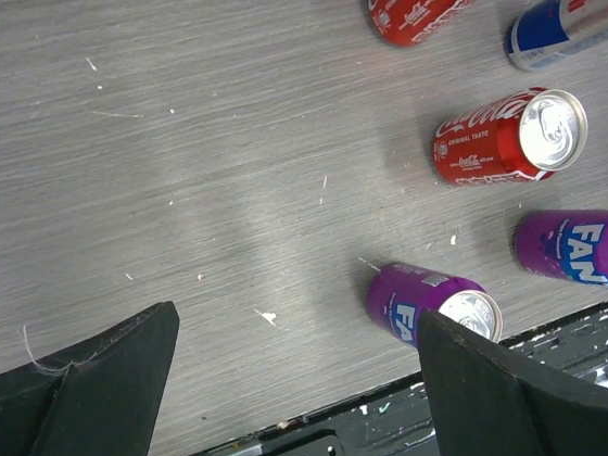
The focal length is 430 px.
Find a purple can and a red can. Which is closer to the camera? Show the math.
Purple can: pixel (587, 247), depth ≈ 33.5 cm
Red can: pixel (524, 136), depth ≈ 28.5 cm
Comparison: 28.5 < 33.5
Answer: red can
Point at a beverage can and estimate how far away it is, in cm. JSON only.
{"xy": [556, 29], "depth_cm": 33.9}
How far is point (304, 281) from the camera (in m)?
0.382
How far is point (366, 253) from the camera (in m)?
0.391
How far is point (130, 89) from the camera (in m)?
0.333
